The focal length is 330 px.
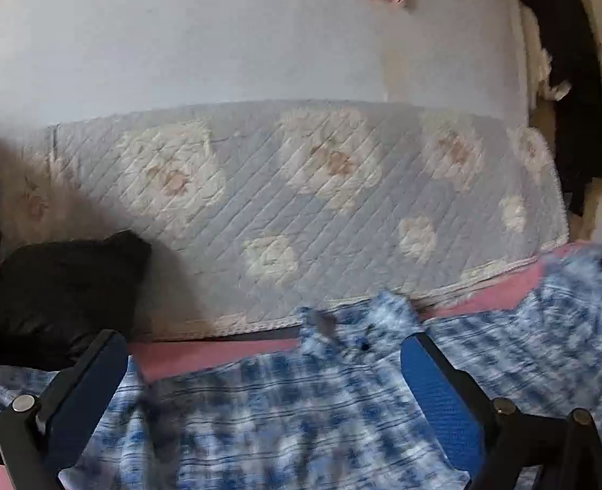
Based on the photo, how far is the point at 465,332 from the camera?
0.45 meters

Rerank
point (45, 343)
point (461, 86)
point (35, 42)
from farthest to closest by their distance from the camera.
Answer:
point (461, 86) → point (35, 42) → point (45, 343)

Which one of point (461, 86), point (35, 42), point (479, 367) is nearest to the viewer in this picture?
point (479, 367)

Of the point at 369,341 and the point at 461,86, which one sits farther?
the point at 461,86

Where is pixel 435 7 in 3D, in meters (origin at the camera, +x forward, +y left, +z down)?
(0.622, -0.356, -0.578)

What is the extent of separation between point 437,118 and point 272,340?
21.85 inches

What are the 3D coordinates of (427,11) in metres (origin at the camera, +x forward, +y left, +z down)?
(0.622, -0.329, -0.558)

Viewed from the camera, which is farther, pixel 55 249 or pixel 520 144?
pixel 520 144

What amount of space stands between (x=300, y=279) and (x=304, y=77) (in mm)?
396

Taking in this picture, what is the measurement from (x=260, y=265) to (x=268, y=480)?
35.6cm

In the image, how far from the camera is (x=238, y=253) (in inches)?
21.33

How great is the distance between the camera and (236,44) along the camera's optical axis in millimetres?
558

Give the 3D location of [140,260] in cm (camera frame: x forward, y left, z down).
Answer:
(47.5, 24.9, 2.5)

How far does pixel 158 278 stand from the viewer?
505 millimetres

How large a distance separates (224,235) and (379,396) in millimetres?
348

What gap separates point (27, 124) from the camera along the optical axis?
478 millimetres

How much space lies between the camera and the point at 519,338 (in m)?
0.41

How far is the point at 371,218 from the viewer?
59.6cm

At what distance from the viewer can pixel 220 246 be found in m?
0.54

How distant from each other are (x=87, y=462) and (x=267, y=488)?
165 mm

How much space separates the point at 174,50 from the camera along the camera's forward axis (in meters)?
0.53

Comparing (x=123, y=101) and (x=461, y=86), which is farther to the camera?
(x=461, y=86)

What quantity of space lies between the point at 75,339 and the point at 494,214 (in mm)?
803
